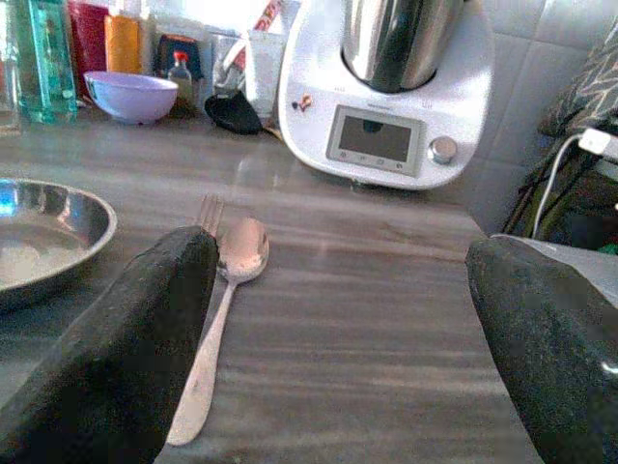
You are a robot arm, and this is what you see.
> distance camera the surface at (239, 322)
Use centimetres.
The surface at (239, 322) appears at a camera distance of 24.3 centimetres.
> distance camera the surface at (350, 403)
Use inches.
Relative to the camera, the surface at (350, 403) sits at a depth of 8.0 inches.
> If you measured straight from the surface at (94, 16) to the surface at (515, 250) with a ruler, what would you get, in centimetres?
Measured point to point, the surface at (94, 16) and the surface at (515, 250) are 79.2 centimetres apart.
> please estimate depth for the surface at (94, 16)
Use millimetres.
The distance between the lens and the surface at (94, 16) is 664 millimetres.
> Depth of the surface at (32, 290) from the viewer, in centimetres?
From the lens, the surface at (32, 290) is about 21.2 centimetres away.
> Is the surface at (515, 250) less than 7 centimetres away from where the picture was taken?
no
